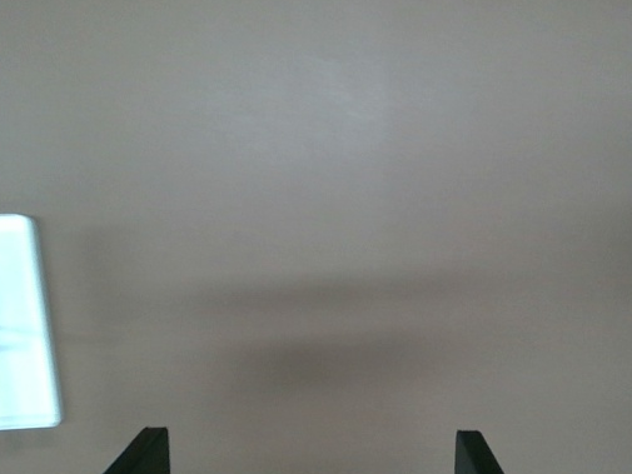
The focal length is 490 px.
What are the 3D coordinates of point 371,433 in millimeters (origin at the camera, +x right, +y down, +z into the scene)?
(66, 234, 564)

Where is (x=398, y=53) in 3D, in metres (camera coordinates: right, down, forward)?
(0.087, -0.192, 0.509)

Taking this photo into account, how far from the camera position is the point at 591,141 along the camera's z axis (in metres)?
0.51

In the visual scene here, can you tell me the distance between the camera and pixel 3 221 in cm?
53.7

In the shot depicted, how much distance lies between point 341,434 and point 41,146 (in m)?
0.46

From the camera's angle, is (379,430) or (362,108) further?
(379,430)

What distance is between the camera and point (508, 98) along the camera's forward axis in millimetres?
511

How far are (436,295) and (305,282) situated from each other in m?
0.15

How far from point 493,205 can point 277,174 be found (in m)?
0.24

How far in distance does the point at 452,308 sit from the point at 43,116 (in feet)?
1.60

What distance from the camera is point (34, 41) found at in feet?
1.70

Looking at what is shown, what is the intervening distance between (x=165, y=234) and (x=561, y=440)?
52.5cm

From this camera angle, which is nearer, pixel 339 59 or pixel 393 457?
pixel 339 59

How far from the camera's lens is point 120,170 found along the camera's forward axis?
0.53 m

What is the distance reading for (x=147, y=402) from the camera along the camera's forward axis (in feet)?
1.86

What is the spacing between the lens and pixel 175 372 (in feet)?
1.84

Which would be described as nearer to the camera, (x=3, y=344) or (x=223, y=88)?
(x=223, y=88)

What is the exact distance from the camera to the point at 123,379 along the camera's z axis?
56.3cm

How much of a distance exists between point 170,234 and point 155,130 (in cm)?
11.1

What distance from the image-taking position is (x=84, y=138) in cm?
53.0

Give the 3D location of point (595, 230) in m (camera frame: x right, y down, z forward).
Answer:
(0.314, -0.007, 0.525)
